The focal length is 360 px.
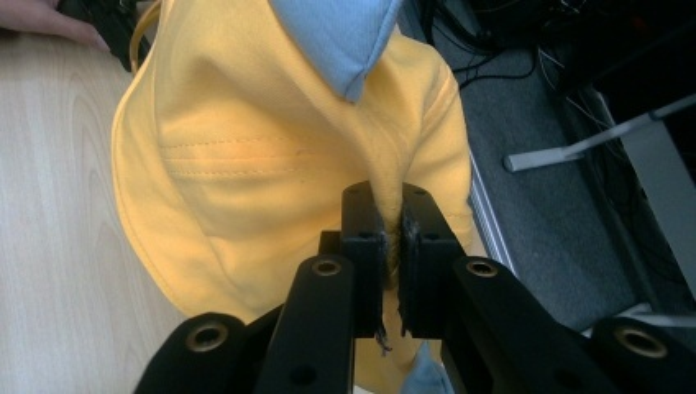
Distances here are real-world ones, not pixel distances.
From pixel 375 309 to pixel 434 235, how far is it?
2.2 centimetres

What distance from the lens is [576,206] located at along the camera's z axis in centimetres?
158.0

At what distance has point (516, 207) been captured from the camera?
143.7cm

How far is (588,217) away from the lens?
159.0 cm

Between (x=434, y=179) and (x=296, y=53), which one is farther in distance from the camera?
(x=434, y=179)

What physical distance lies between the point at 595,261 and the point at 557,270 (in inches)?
9.51

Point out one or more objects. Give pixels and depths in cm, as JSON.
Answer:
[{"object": "yellow hat", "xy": [247, 164], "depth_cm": 12.8}]

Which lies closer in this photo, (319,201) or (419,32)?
(319,201)

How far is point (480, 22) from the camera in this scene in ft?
5.19

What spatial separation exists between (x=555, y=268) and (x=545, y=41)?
43.97 inches

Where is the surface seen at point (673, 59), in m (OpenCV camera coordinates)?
(1.308, -0.548, 1.424)

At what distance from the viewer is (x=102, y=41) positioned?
384 millimetres

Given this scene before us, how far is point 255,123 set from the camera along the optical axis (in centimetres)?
12.4

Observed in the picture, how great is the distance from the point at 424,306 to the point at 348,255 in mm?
21

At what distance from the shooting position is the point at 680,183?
4.181ft

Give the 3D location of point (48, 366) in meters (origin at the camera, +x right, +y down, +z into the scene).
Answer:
(-0.271, 0.154, 0.321)

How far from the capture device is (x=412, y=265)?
8.2 centimetres

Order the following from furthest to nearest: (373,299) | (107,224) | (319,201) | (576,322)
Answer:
(576,322), (107,224), (319,201), (373,299)
